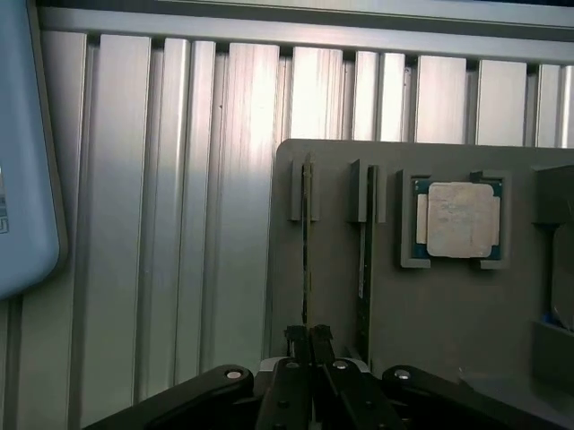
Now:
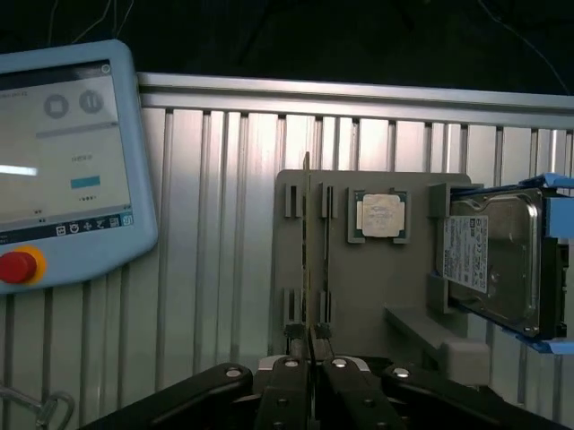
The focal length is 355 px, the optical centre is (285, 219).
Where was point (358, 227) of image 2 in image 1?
[419, 239]
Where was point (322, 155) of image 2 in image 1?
[354, 116]
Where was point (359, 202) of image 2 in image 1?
[421, 197]
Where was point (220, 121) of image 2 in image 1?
[180, 56]
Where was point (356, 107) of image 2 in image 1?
[410, 36]
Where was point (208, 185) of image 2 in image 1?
[159, 163]
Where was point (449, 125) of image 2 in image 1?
[568, 69]
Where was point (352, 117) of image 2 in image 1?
[406, 53]
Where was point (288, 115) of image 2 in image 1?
[297, 47]
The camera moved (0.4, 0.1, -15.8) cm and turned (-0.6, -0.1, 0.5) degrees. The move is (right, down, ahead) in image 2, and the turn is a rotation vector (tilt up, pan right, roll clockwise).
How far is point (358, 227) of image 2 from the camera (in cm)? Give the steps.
Same point in image 1: (419, 239)
Lens distortion: small
Without the rotation = (419, 239) rotated by (0.6, 0.1, -0.5) degrees = (420, 234)
Shift in x = 420 - 358 = 62 px
Pixels from centre = 420 - 285 = 135 px
Depth = (focal length × move right - pixels from centre × move ahead) / shift = (355 × 0.4 - 135 × (-15.8)) / 62 = (142 - (-2133)) / 62 = 2275 / 62 = 36.7 cm
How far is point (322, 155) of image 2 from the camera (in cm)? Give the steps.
Same point in image 1: (354, 116)
Lens distortion: small
Without the rotation = (354, 116) rotated by (0.6, 0.1, -0.5) degrees = (354, 111)
Shift in y = 111 - 155 = -44 px
Pixels from centre = 111 - 219 = -108 px
Depth = (focal length × move down - pixels from centre × move ahead) / shift = (355 × 0.1 - (-108) × (-15.8)) / (-44) = (35.5 - 1706.4) / (-44) = -1670.9 / (-44) = 38.0 cm
